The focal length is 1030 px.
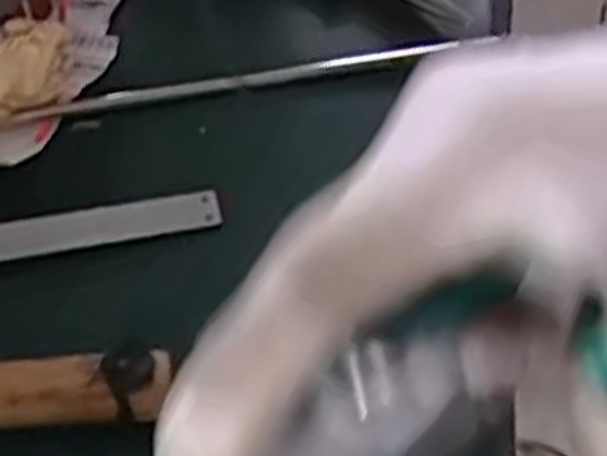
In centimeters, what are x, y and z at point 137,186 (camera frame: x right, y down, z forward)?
(-7.3, -1.8, 46.3)

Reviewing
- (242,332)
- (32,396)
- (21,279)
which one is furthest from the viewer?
(21,279)

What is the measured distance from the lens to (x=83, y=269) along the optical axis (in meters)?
0.43

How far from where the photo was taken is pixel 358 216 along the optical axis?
0.18 meters

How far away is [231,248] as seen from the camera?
1.451 feet

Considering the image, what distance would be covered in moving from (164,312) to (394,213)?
10.65 inches

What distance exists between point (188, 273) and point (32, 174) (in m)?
0.09

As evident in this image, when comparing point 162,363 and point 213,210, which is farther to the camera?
point 213,210

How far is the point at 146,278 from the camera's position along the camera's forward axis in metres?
0.44

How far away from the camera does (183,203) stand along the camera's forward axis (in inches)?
17.48

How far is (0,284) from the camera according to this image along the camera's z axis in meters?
0.43

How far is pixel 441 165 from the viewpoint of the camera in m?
0.18

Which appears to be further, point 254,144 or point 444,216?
point 254,144

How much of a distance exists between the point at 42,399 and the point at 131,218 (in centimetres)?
9.4

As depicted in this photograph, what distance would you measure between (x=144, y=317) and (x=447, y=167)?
10.82 inches

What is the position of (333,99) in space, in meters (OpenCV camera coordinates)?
(0.014, -0.059, 0.478)

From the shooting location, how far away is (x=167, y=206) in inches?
17.38

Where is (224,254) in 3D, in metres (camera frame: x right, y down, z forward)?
(-0.033, 0.011, 0.441)

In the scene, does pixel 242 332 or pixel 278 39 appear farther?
pixel 278 39

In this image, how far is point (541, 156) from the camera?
186mm

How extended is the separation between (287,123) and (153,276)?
0.10 m

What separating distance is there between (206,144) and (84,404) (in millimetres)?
140

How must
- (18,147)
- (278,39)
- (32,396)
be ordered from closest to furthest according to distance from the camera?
1. (32,396)
2. (18,147)
3. (278,39)
